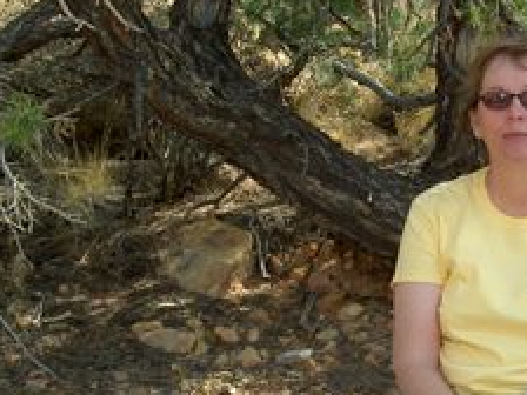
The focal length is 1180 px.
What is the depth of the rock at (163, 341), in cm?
461.7
